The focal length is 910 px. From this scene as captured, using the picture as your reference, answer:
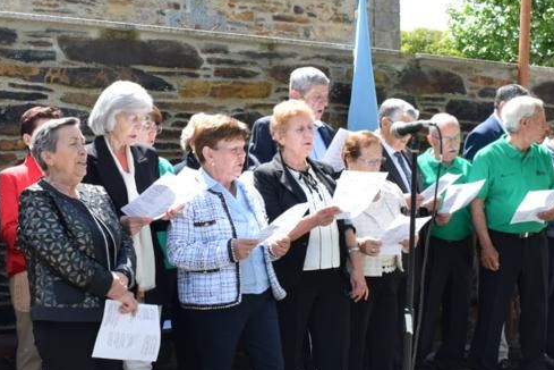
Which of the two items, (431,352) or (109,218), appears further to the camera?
(431,352)

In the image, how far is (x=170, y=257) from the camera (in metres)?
4.65

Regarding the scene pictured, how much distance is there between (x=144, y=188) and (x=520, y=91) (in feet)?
12.6

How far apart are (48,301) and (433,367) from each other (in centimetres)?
382

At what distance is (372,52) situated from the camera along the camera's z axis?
25.6 feet

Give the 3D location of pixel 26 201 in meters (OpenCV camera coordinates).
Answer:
(-1.14, 0.08, 4.08)

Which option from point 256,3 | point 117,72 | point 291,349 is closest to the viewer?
point 291,349

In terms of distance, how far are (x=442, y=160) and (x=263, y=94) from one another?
4.67 ft

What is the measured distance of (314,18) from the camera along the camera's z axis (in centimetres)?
1435

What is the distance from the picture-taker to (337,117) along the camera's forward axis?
7667mm

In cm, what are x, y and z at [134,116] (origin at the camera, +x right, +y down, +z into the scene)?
(-74, -36, 472)

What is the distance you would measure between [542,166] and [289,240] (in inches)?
101

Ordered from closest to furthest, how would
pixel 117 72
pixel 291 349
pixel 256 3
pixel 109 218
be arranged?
1. pixel 109 218
2. pixel 291 349
3. pixel 117 72
4. pixel 256 3

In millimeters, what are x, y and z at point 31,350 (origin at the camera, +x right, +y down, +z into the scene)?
(-1335, 900, 4875)

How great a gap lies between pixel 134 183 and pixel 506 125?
3025 mm

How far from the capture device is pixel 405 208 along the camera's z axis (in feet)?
19.7

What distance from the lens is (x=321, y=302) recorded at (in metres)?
5.20

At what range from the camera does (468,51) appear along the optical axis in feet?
100

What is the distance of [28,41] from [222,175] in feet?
6.81

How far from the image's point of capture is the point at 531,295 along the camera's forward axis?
6710mm

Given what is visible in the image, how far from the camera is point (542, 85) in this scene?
8985 mm

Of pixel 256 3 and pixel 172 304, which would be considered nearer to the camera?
pixel 172 304
